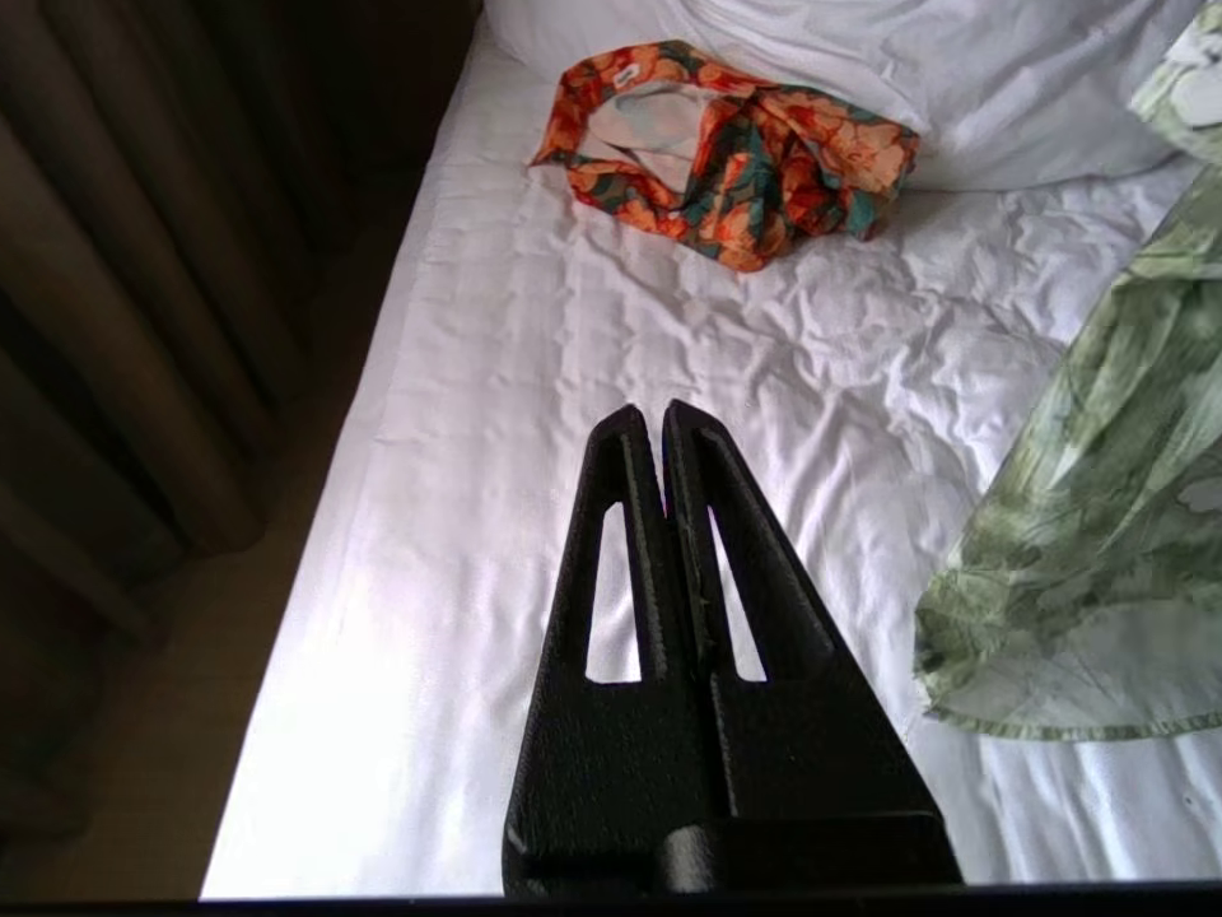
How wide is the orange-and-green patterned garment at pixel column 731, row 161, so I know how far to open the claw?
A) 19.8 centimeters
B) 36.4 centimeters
A
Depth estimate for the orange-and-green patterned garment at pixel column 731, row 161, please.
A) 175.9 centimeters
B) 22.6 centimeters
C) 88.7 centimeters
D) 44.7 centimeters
C
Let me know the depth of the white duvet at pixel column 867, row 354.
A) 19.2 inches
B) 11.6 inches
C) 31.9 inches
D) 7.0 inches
C
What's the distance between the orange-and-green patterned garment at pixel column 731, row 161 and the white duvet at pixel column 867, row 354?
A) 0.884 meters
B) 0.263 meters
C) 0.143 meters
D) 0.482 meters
B
